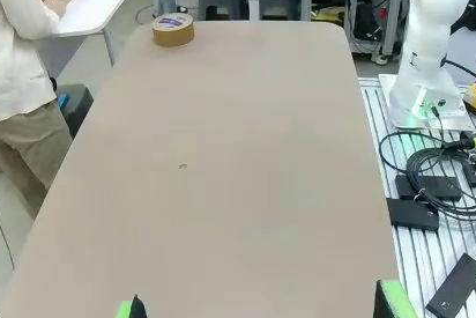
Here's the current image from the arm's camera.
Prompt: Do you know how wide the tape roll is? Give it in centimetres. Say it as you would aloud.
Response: eleven centimetres

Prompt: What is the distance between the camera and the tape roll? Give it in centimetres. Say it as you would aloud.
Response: one hundred five centimetres

